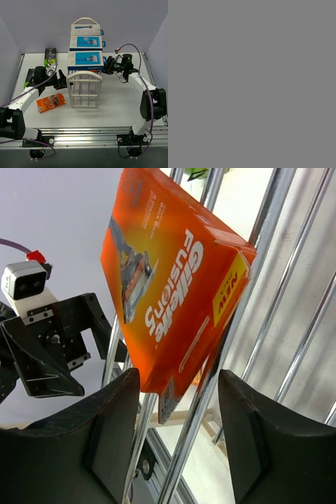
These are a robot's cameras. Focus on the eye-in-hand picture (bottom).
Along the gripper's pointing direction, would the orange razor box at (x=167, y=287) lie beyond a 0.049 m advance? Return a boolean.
false
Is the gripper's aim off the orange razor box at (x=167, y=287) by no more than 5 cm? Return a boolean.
true
